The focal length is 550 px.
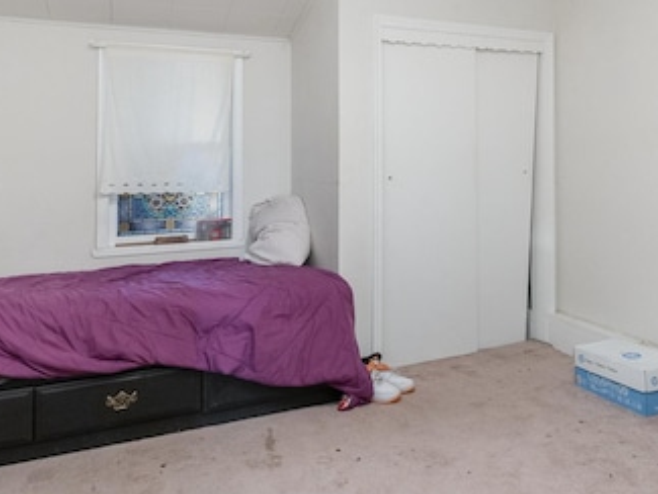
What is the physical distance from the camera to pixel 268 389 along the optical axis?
2.67 metres

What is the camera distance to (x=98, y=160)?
12.2ft

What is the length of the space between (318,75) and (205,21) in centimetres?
90

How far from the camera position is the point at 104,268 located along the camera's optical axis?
3.76m

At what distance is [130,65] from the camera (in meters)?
3.68

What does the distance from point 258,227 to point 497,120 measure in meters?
1.67

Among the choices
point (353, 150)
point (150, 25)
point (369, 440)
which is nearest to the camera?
point (369, 440)

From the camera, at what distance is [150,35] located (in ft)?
12.1

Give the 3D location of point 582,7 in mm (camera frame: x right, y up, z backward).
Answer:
(1544, 1464, -3032)

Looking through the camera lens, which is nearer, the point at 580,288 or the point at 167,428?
the point at 167,428

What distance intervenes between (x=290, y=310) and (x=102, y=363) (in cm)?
79

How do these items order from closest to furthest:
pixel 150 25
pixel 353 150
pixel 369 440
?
pixel 369 440 < pixel 353 150 < pixel 150 25

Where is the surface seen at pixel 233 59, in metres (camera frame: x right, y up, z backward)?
(-0.64, 1.32, -3.84)

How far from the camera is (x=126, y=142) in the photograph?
12.2 feet

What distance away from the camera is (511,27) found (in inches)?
127

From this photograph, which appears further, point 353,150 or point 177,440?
point 353,150

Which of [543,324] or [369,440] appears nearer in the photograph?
[369,440]

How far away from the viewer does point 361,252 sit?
310cm

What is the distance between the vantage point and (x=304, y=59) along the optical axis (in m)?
3.59

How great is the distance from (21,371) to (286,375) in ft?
3.39

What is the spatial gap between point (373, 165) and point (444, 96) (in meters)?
0.63

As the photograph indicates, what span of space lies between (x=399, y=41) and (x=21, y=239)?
2614 millimetres

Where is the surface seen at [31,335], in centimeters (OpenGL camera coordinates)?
(-115, -33, -240)
